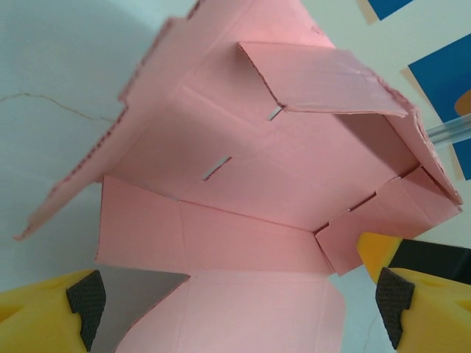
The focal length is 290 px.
the paper box at x=257, y=148 distance along gripper axis	5.7 centimeters
offset from gripper axis to the paper box at x=257, y=148	right: 0.8 centimeters, up: 2.5 centimeters
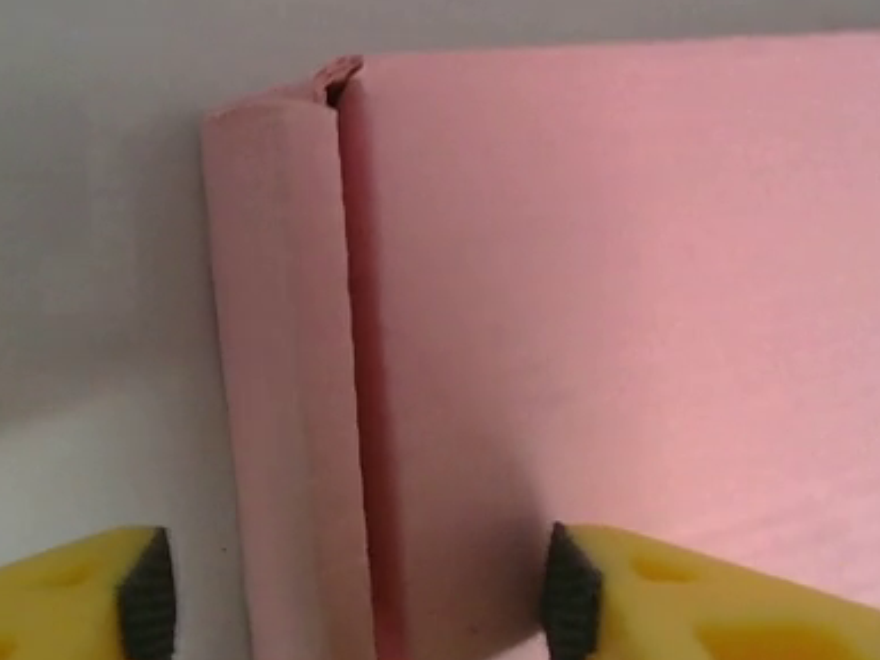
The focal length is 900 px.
the pink paper box at x=723, y=295 distance along gripper axis	1.9 centimeters
offset from gripper axis to the pink paper box at x=723, y=295	right: 4.1 centimeters, up: 2.2 centimeters
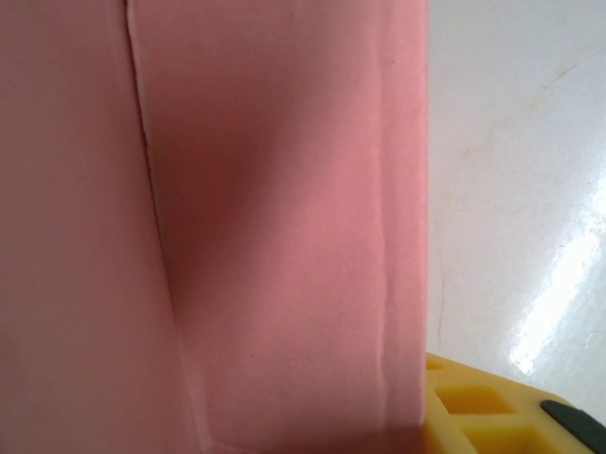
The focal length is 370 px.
offset from gripper axis to the pink paper box at x=263, y=331	left: 0.7 centimeters, up: 3.4 centimeters
